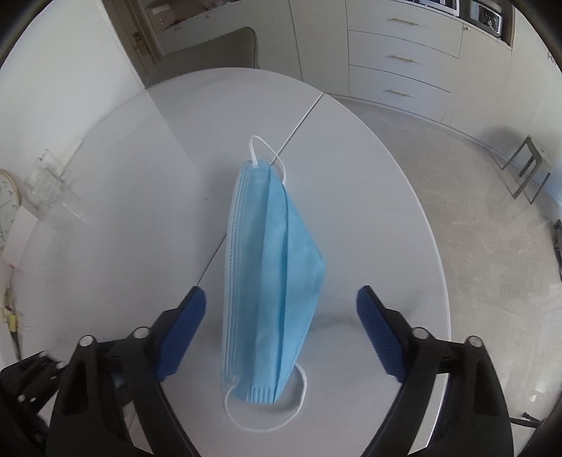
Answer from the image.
Of the two, the point at (265, 233) and the point at (249, 100), which one is farther back?
1. the point at (265, 233) 2. the point at (249, 100)
2
Of the two, the point at (178, 122) and the folded light-blue pleated face mask at (270, 274), which one is farther back?
1. the point at (178, 122) 2. the folded light-blue pleated face mask at (270, 274)
1
Of the two, the point at (226, 356) and the point at (161, 143), which one is farther back?
1. the point at (226, 356) 2. the point at (161, 143)
2
Of the two, the point at (312, 352) and the point at (287, 90), which one is farther back?
1. the point at (287, 90) 2. the point at (312, 352)
1
Please give distance of the folded light-blue pleated face mask at (270, 274) from the point at (226, 356).
1. 6 cm 2. 12 cm
1
